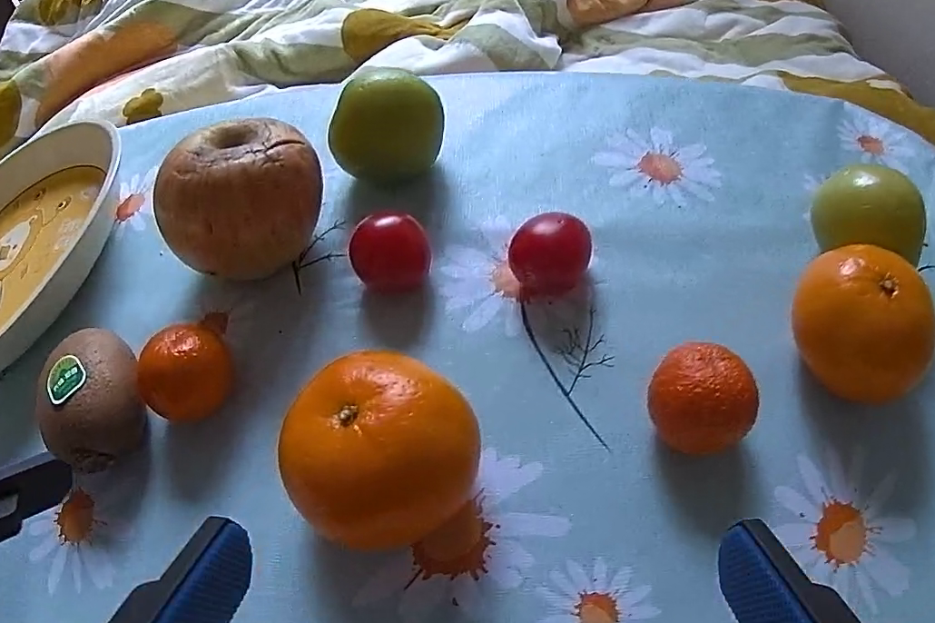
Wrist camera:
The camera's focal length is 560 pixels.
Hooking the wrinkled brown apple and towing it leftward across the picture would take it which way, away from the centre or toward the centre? away from the centre
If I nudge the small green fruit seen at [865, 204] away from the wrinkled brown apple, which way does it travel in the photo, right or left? right
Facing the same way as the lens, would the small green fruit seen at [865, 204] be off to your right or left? right
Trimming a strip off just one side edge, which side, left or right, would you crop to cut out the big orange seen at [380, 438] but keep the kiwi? right
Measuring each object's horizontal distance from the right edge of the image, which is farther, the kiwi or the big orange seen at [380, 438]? the kiwi
